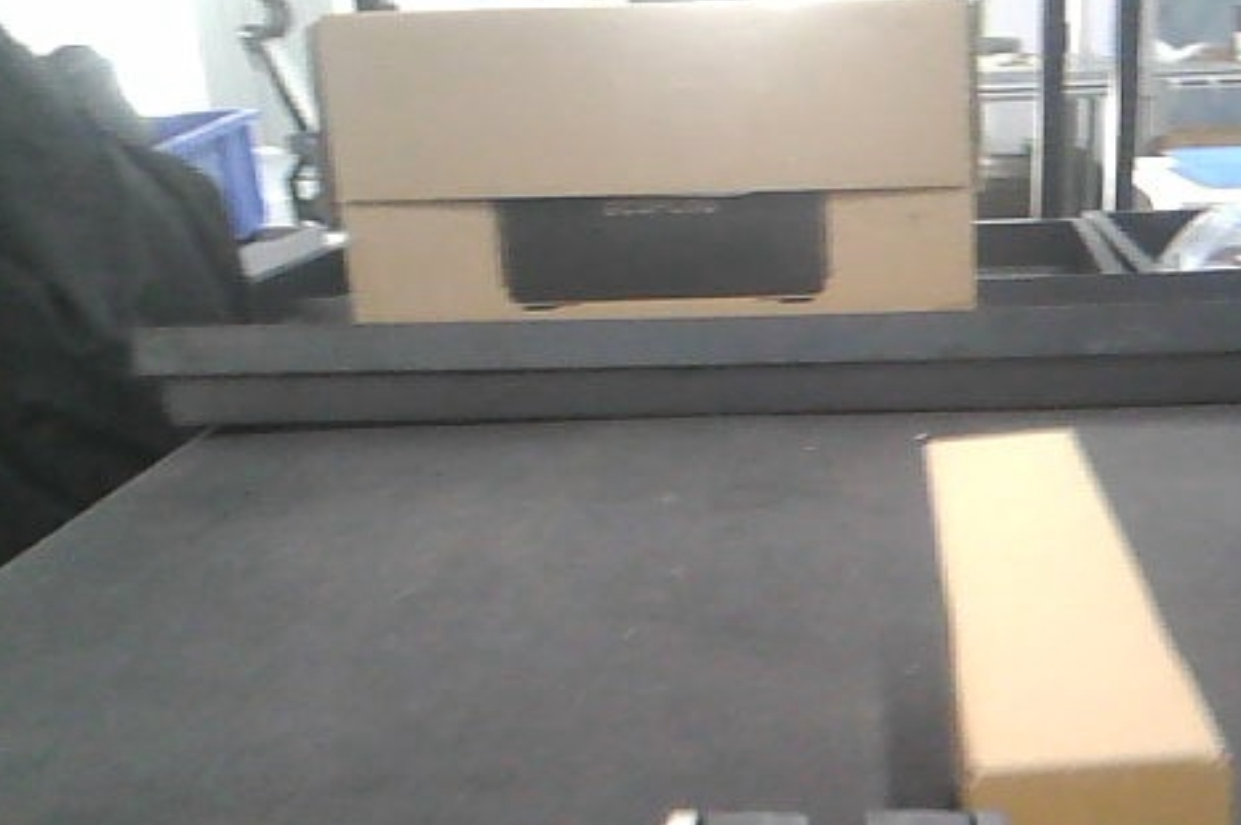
Input: Quick question, how long is the box located at (x=685, y=158), in centimeters? A rough figure will do.
Output: 45 cm
Input: Can I get the width of the box located at (x=685, y=158), in centimeters? A rough figure will do.
Output: 21 cm
Input: From where this photo was taken, how far away is the box located at (x=685, y=158), in centimeters? A rough figure will do.
Output: 93 cm
